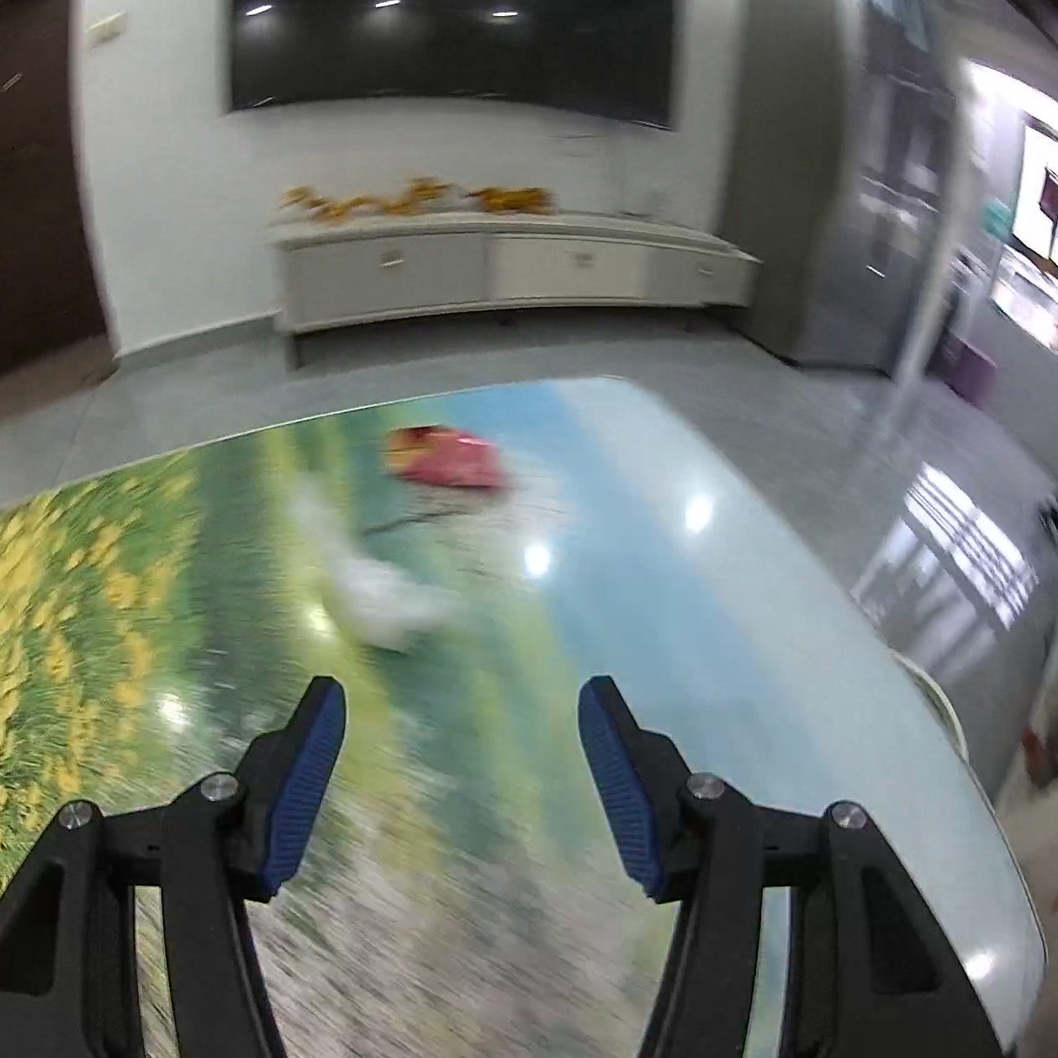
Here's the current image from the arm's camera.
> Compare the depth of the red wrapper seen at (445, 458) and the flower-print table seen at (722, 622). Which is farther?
red wrapper
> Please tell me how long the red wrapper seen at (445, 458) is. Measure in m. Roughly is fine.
0.07
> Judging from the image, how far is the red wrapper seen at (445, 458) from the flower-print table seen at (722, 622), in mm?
176
